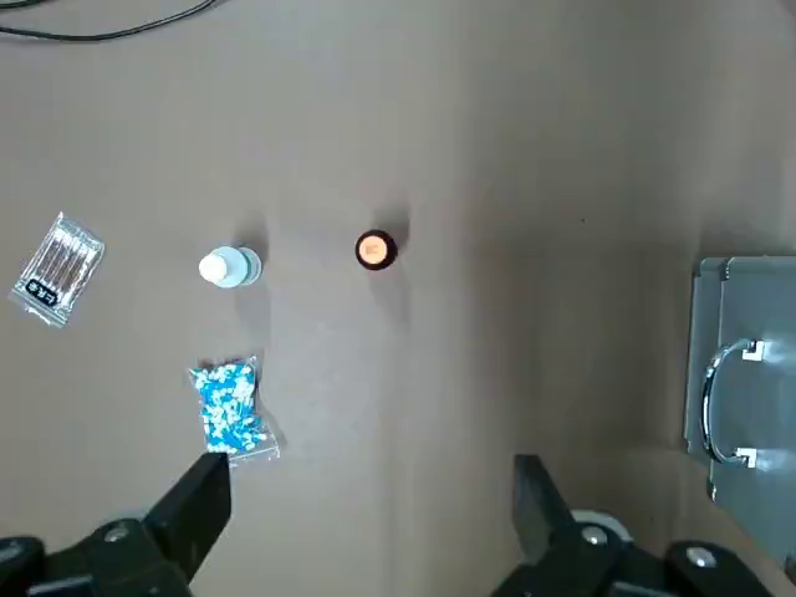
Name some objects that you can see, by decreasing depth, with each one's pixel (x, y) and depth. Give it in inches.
clear plastic packet: [235, 424], 24.4 in
clear plastic packet: [50, 286], 24.2 in
white bottle: [226, 266], 20.5 in

